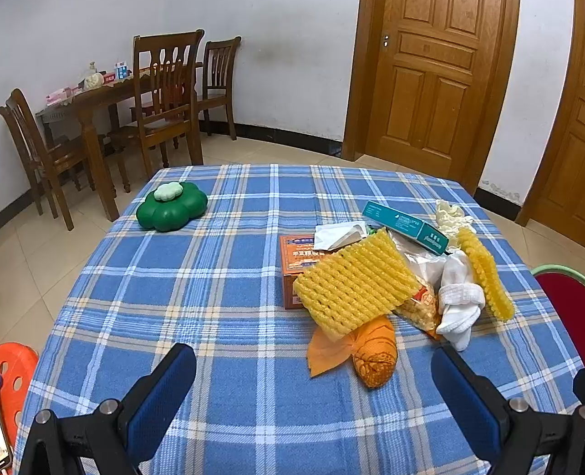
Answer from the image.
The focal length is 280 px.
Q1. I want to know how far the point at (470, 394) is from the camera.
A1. approximately 6.4 cm

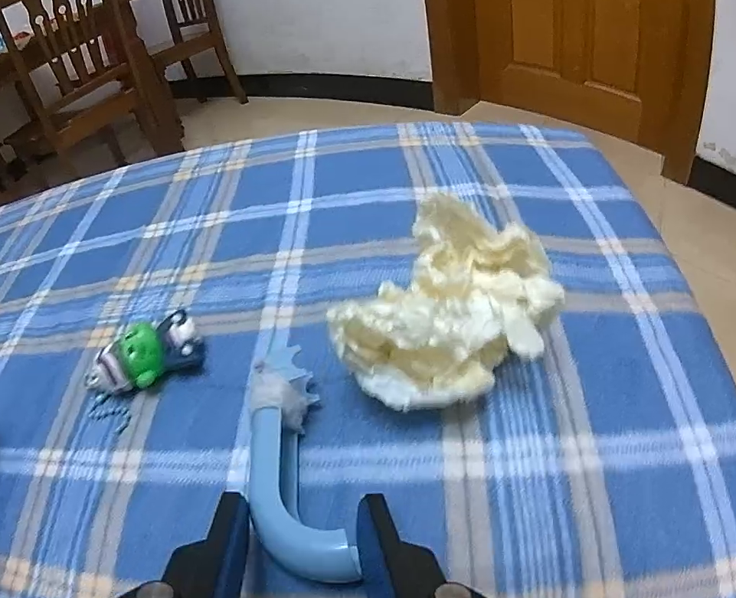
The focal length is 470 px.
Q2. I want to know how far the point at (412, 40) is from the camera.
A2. approximately 163.0 cm

